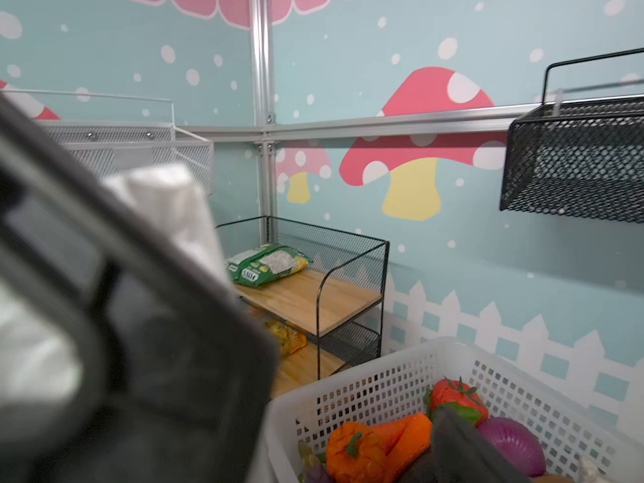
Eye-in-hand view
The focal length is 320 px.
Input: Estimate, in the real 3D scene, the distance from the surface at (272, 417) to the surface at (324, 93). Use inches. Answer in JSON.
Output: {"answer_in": 22.4}
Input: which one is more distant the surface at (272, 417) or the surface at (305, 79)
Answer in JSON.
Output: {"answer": "surface at (305, 79)"}
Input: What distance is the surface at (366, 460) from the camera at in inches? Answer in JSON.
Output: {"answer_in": 14.3}
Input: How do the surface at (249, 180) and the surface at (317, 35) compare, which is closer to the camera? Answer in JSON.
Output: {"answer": "surface at (317, 35)"}
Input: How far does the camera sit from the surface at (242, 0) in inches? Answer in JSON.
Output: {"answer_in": 27.0}
